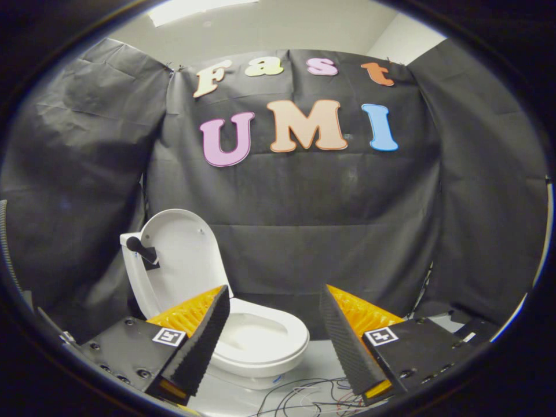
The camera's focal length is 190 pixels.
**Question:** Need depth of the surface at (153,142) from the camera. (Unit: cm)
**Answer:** Somewhere near 84.1 centimetres.

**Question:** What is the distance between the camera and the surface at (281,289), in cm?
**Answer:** Around 81.2 centimetres.

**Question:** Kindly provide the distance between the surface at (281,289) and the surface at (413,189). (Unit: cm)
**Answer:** Best guess: 81.4 centimetres.

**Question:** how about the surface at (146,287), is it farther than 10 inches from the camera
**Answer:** yes

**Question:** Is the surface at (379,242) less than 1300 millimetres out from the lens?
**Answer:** yes

